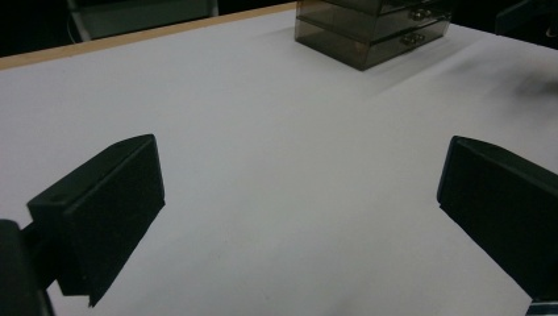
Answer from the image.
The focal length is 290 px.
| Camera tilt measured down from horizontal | 42° |
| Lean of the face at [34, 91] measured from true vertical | 90° |
